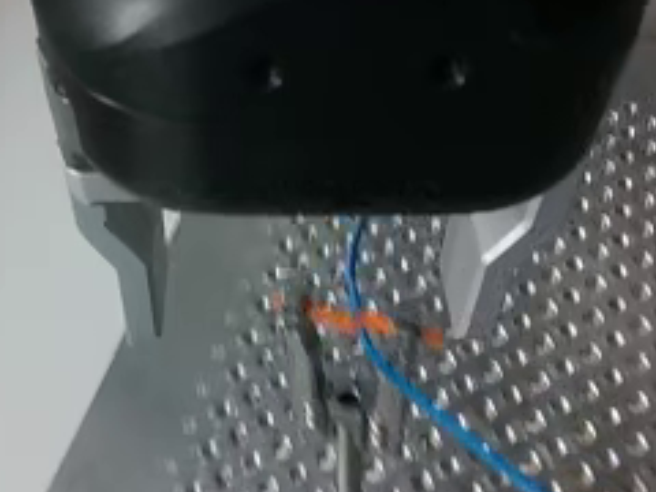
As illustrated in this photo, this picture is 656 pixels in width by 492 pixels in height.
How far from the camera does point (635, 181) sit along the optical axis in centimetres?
45.4

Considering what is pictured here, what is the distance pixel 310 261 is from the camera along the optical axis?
418mm

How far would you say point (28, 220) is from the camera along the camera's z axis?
457 mm

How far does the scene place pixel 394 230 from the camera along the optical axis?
1.416 feet

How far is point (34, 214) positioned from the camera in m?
0.461

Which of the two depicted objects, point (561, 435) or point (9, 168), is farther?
point (9, 168)

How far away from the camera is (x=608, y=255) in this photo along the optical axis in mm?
421

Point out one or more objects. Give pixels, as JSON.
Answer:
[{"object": "cable", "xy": [479, 455]}, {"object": "orange clip", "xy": [337, 321]}]

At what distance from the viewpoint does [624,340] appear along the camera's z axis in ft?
1.276

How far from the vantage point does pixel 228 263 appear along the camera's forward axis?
0.420 metres

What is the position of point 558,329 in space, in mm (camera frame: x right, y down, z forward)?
(105, 38, 391)

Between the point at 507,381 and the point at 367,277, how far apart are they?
8.3 centimetres

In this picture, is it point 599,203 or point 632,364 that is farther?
point 599,203

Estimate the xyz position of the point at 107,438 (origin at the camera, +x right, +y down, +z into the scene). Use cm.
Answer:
(-9.7, 8.6, 35.9)

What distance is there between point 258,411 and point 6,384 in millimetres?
126

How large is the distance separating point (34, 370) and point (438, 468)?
0.194 metres

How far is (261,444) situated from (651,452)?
0.521 ft

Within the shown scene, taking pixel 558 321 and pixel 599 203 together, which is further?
pixel 599 203
